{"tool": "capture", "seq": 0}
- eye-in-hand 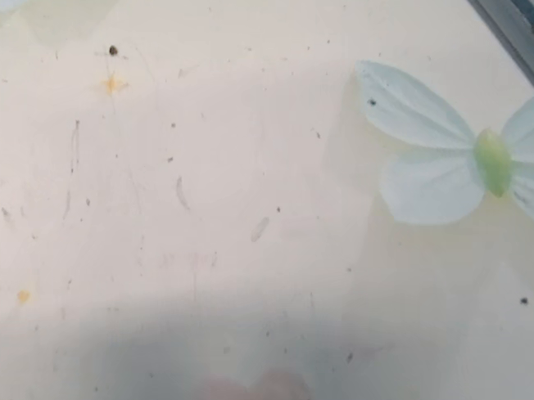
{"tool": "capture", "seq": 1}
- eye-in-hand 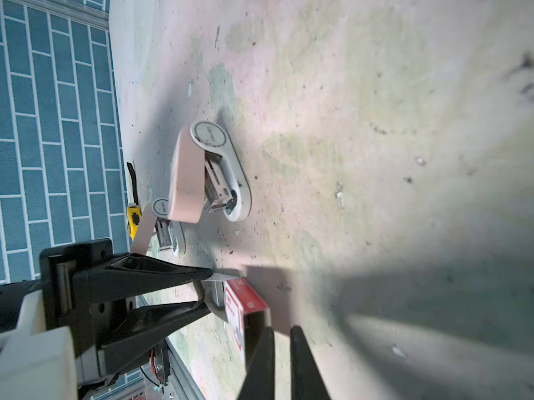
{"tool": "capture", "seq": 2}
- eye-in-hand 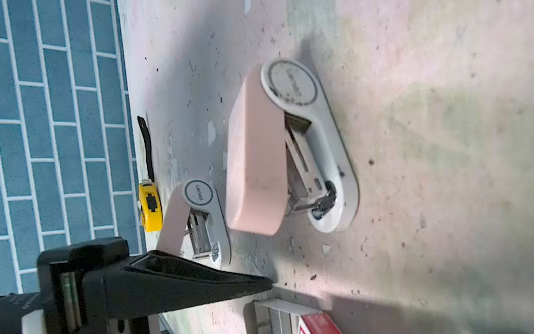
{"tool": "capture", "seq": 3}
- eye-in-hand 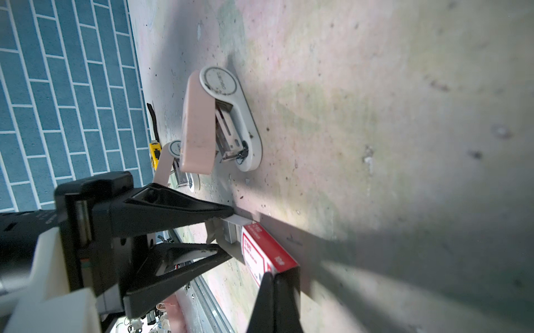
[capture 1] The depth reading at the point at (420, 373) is 6.9 cm.
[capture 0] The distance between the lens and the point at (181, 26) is 26.9 cm.
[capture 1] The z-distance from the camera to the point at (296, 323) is 11.7 cm.
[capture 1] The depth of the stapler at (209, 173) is 14.4 cm.
